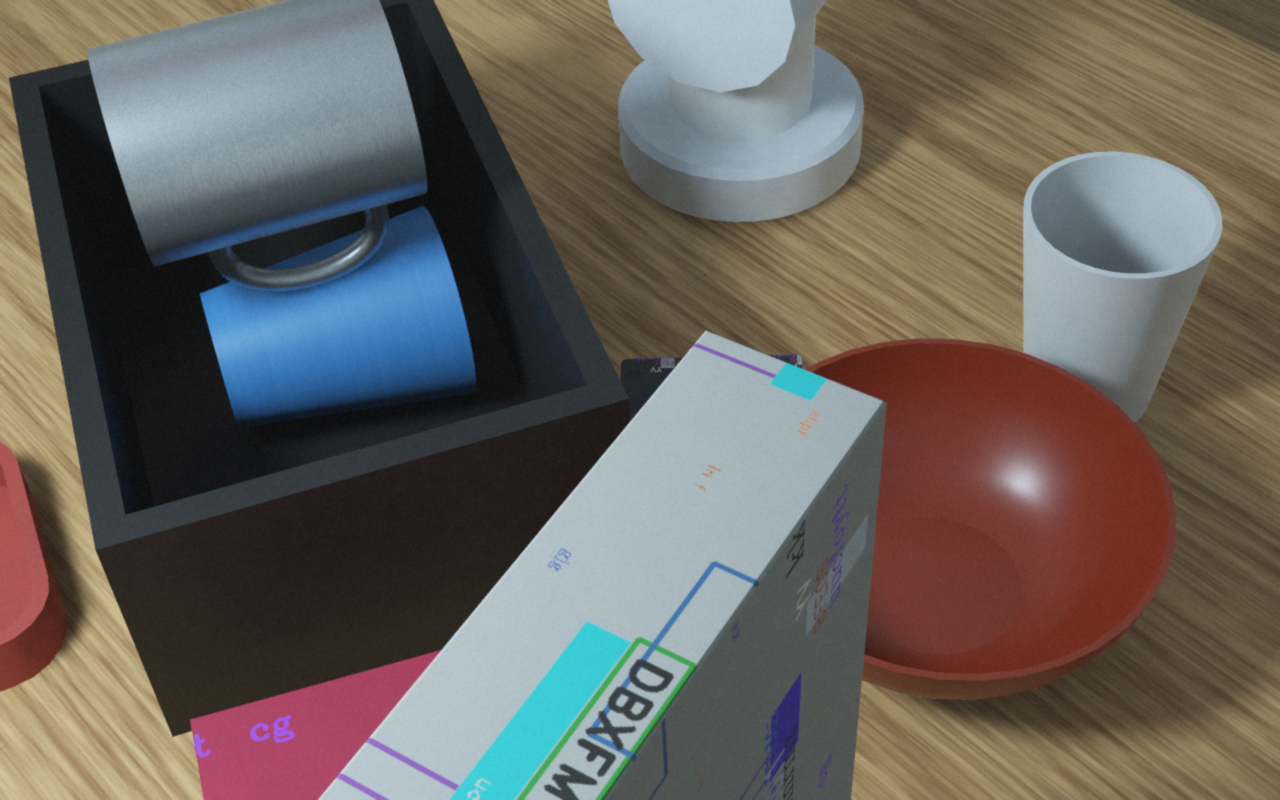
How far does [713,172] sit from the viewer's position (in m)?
0.90

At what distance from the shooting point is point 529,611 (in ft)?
1.30

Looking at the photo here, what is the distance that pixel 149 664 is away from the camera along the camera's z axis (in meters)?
0.68

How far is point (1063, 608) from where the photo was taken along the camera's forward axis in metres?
0.73

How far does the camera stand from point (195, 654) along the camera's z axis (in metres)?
0.69

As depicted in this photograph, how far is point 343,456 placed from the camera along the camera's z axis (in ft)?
2.16

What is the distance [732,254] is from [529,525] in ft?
0.83

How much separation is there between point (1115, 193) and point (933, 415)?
0.420 ft

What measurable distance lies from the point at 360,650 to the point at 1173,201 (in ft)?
1.30

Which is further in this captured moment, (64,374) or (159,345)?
(159,345)

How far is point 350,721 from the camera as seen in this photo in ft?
2.07

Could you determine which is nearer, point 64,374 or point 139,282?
point 64,374

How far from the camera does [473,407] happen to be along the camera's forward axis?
83.4 cm

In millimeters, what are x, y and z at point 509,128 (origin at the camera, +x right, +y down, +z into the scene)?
(-72, -149, 982)

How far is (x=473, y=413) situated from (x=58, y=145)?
23.5cm

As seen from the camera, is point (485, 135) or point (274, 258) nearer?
point (485, 135)

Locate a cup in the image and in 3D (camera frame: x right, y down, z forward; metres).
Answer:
[1119, 235], at (0.215, -0.074, 0.803)

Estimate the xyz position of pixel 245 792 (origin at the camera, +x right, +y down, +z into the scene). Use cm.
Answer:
(-13.5, 13.4, 61.1)
